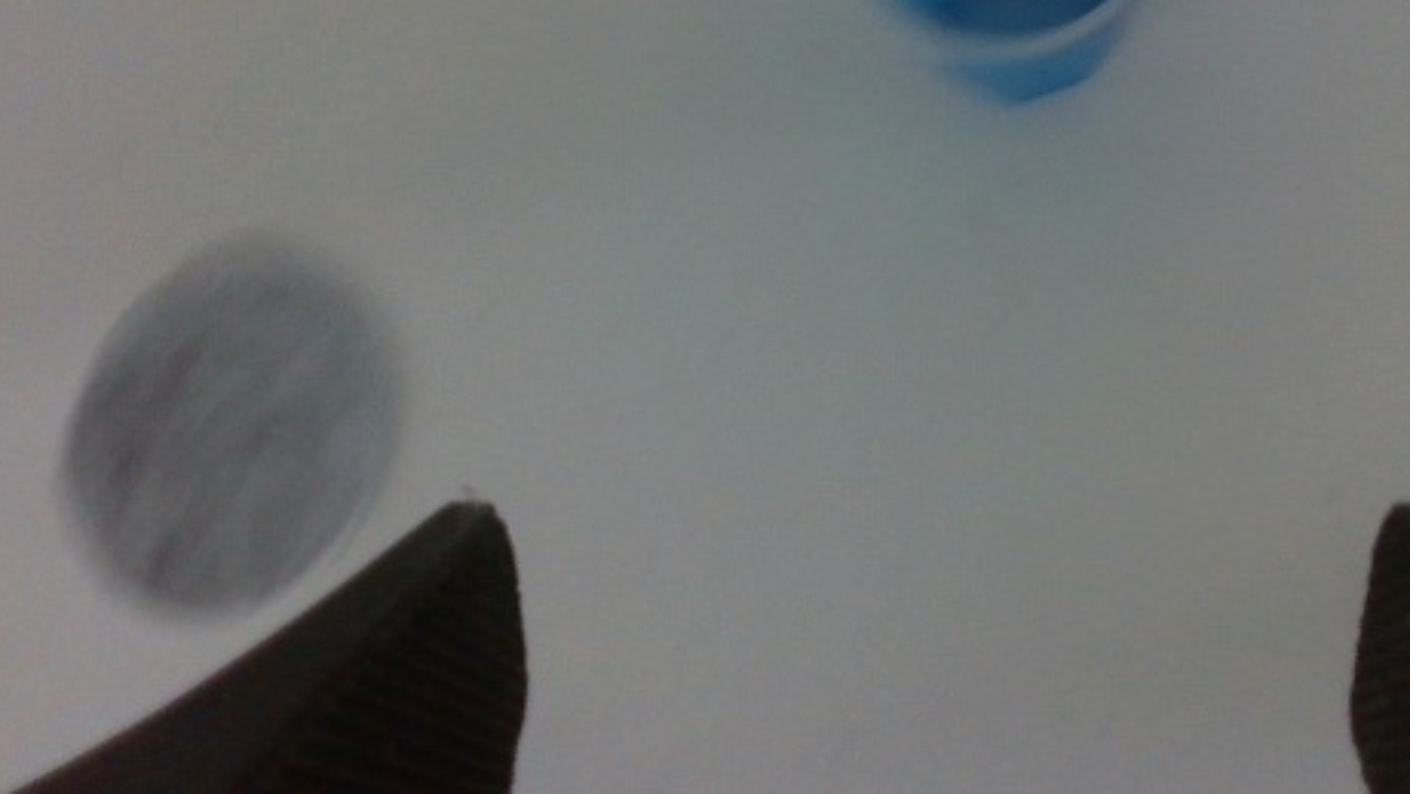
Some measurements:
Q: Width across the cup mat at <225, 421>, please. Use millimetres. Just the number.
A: 99
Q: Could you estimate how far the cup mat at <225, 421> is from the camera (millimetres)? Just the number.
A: 376
